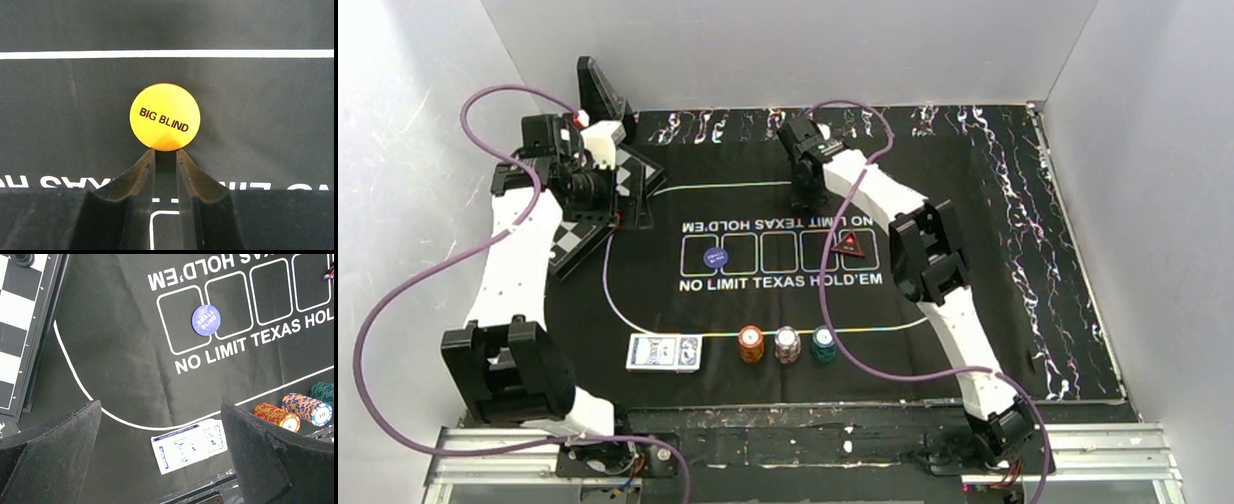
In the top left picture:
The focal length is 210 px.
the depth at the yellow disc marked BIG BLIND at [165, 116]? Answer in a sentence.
The yellow disc marked BIG BLIND at [165, 116] is at a depth of 13.3 cm.
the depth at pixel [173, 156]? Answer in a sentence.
Pixel [173, 156] is at a depth of 15.3 cm.
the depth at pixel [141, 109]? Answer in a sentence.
Pixel [141, 109] is at a depth of 13.2 cm.
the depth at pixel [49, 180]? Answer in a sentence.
Pixel [49, 180] is at a depth of 16.8 cm.
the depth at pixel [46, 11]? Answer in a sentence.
Pixel [46, 11] is at a depth of 12.4 cm.
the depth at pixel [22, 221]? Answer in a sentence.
Pixel [22, 221] is at a depth of 3.0 cm.
